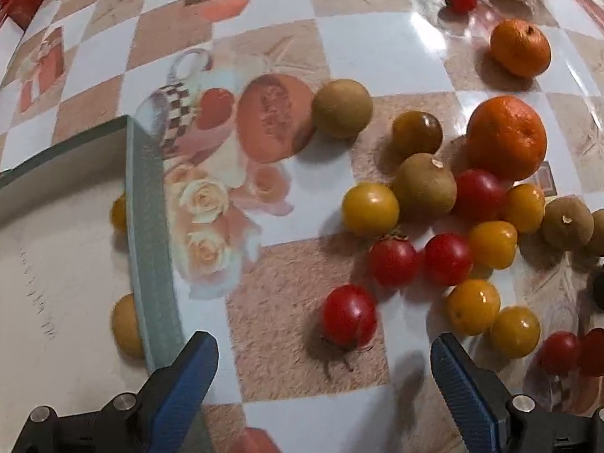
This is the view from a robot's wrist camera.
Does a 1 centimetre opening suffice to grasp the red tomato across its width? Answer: No.
